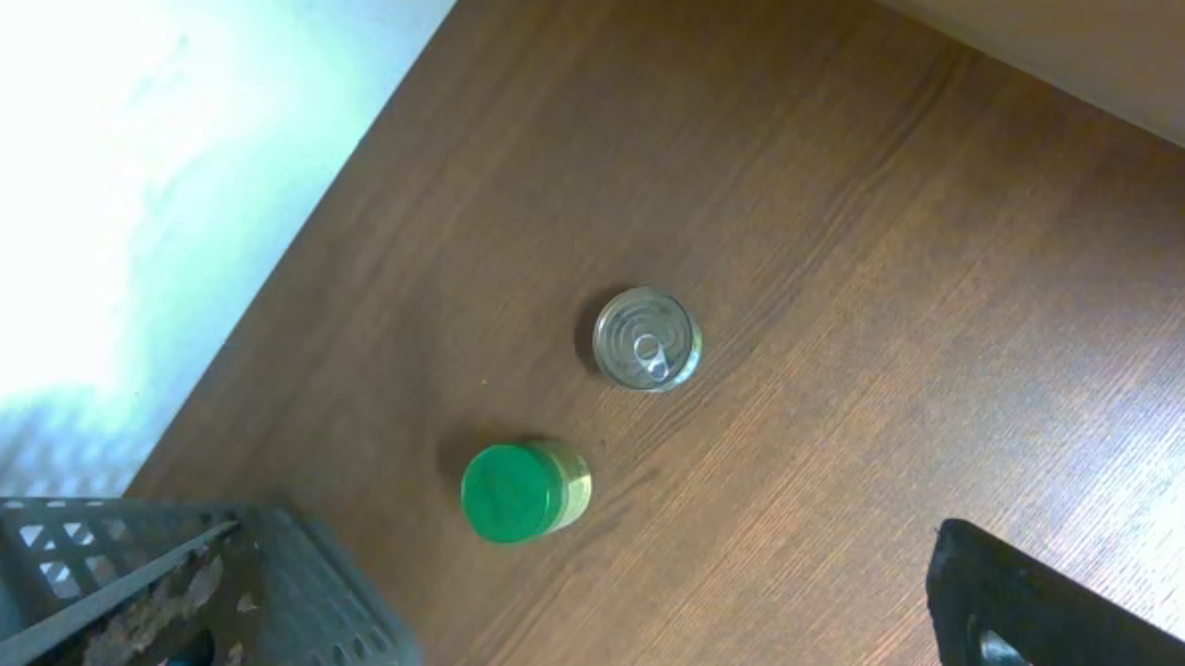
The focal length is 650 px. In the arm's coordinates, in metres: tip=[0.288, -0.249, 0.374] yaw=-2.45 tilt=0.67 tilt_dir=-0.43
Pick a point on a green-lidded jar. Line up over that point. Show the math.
Green-lidded jar: at (529, 482)
Going straight down, the gripper lands at: (781, 455)
Error right in the picture ≈ -0.154 m
Error up in the picture ≈ -0.017 m
Picture right, in the arm's axes = (cos(yaw), sin(yaw)) = (cos(-2.45), sin(-2.45)) = (-0.770, -0.638)
Picture up, in the arm's axes = (-sin(yaw), cos(yaw)) = (0.638, -0.770)
Move = error right × picture right + error up × picture up = -0.154 × (-0.770, -0.638) + (-0.017) × (0.638, -0.770) = (0.108, 0.111) m
Goal = tip + move = (0.288, -0.249) + (0.108, 0.111) = (0.396, -0.138) m
Length of the move = √(0.108² + 0.111²) = 0.155 m
Lined up before moving (within 0.02 m)? 0.155 ≥ 0.02, so no
